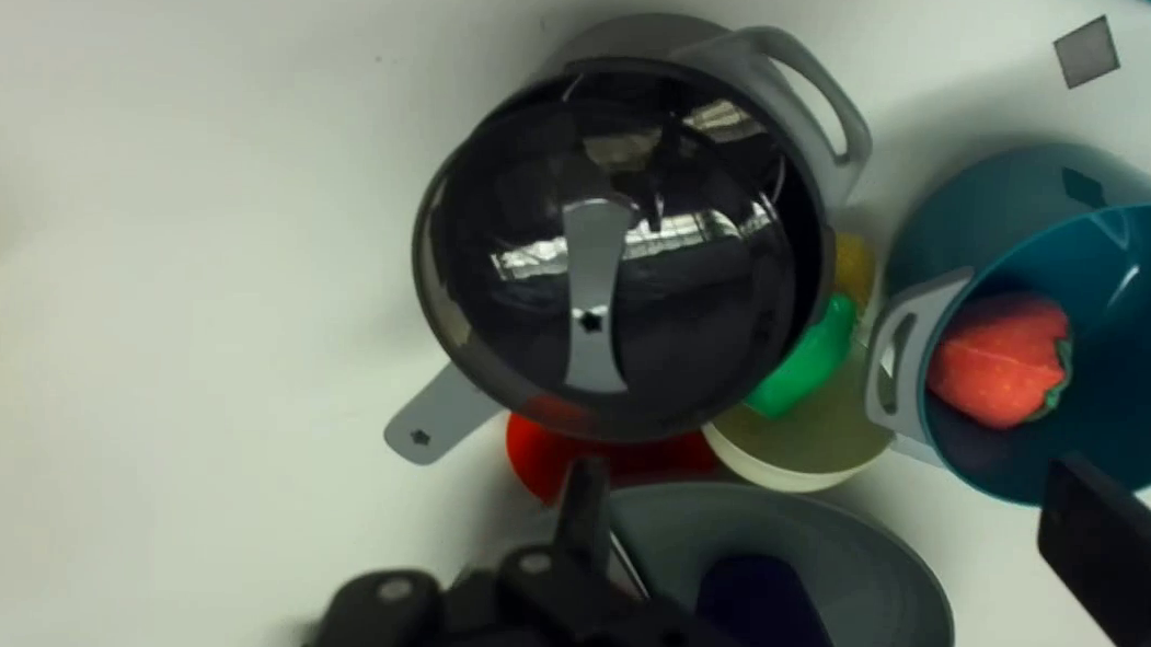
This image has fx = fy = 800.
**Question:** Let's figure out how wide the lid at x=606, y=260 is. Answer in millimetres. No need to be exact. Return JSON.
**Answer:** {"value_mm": 108}

